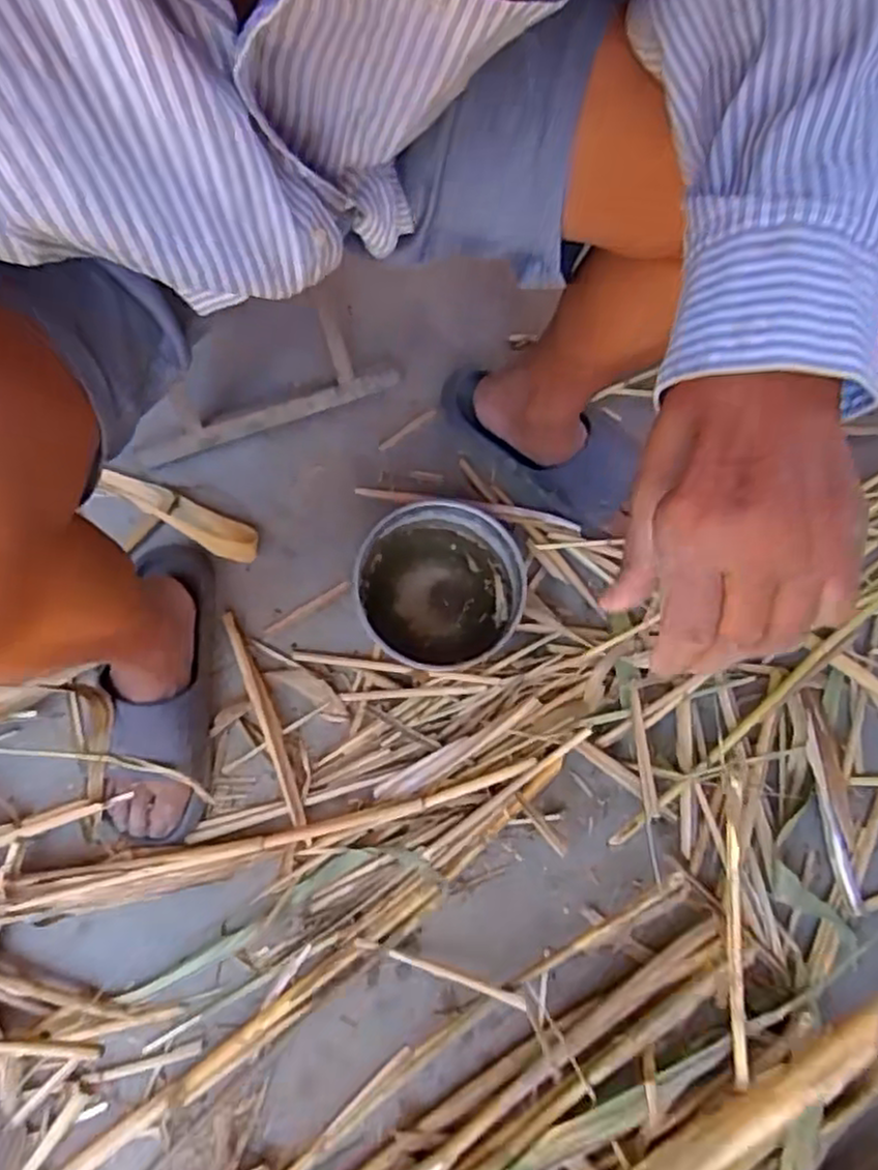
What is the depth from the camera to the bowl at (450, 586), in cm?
73.7
